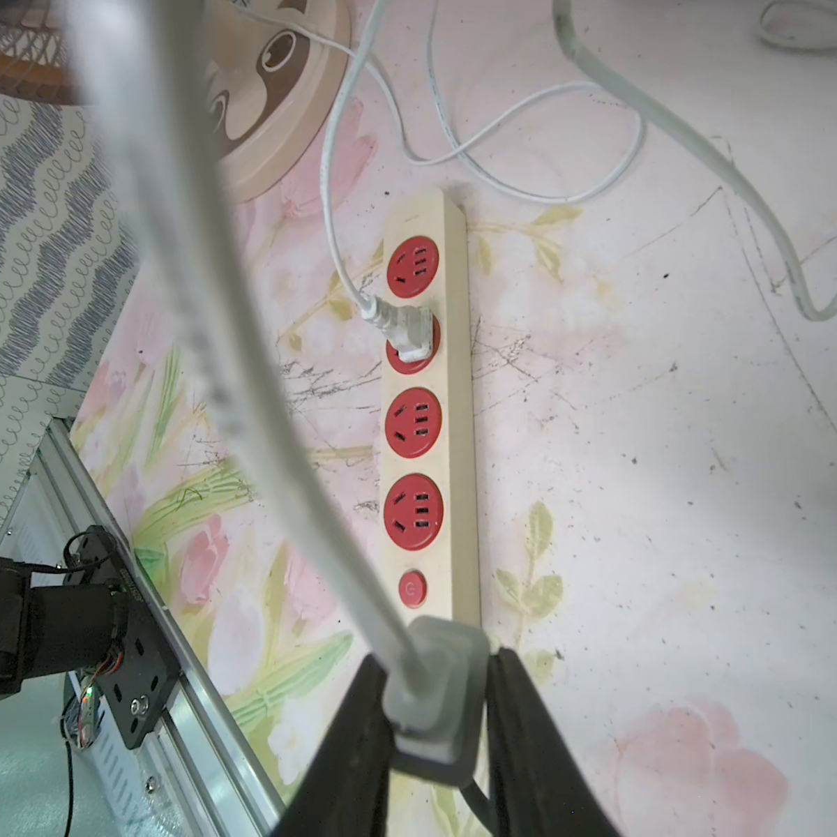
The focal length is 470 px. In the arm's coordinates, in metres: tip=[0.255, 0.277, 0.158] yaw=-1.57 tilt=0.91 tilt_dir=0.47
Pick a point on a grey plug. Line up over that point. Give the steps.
Grey plug: at (434, 689)
Spot straight below the gripper: (598, 619)
Offset right in the picture: about 0.010 m (as if seen from straight overhead; perspective puts the point's pixel left of the landing spot)
Offset up in the picture: about 0.001 m
Picture right, in the arm's axes = (cos(yaw), sin(yaw)) = (cos(-1.57), sin(-1.57)) = (0.001, -1.000)
Picture up, in the arm's axes = (-sin(yaw), cos(yaw)) = (1.000, 0.001)
Move = offset right * picture right + offset up * picture up = 0.010 * (0.001, -1.000) + 0.001 * (1.000, 0.001) = (0.001, -0.010) m
New position = tip + move = (0.255, 0.277) + (0.001, -0.010) = (0.256, 0.267) m
Distance to move = sqrt(0.001^2 + (-0.010)^2) = 0.010 m
Lined up before the move (within 0.02 m)? 0.010 < 0.02, so yes
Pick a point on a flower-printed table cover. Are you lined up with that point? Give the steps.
Flower-printed table cover: at (713, 508)
Spot straight below the gripper: (598, 619)
Offset right in the picture: about 0.053 m
Offset up in the picture: about 0.044 m
Picture right, in the arm's axes = (cos(yaw), sin(yaw)) = (cos(-1.57), sin(-1.57)) = (0.001, -1.000)
Picture up, in the arm's axes = (-sin(yaw), cos(yaw)) = (1.000, 0.001)
Move = offset right * picture right + offset up * picture up = 0.053 * (0.001, -1.000) + 0.044 * (1.000, 0.001) = (0.044, -0.053) m
New position = tip + move = (0.255, 0.277) + (0.044, -0.053) = (0.299, 0.224) m
Distance to move = sqrt(0.044^2 + (-0.053)^2) = 0.069 m
Lined up (within 0.02 m)? 0.069 >= 0.02, so no
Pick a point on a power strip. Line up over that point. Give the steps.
Power strip: at (460, 434)
Spot straight below the gripper: (598, 619)
Offset right in the picture: about -0.060 m
Offset up in the picture: about 0.085 m
Picture right, in the arm's axes = (cos(yaw), sin(yaw)) = (cos(-1.57), sin(-1.57)) = (0.001, -1.000)
Picture up, in the arm's axes = (-sin(yaw), cos(yaw)) = (1.000, 0.001)
Move = offset right * picture right + offset up * picture up = -0.060 * (0.001, -1.000) + 0.085 * (1.000, 0.001) = (0.085, 0.060) m
New position = tip + move = (0.255, 0.277) + (0.085, 0.060) = (0.340, 0.337) m
Distance to move = sqrt(0.085^2 + 0.060^2) = 0.104 m
Lined up before the move (within 0.02 m)? 0.104 >= 0.02, so no
